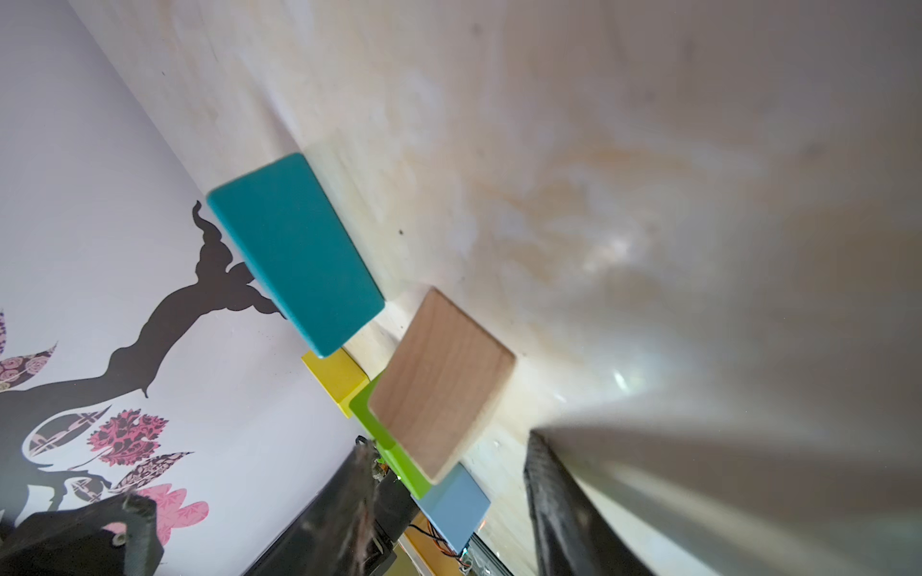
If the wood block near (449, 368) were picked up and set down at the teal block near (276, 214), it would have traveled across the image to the left.
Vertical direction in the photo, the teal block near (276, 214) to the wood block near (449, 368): down.
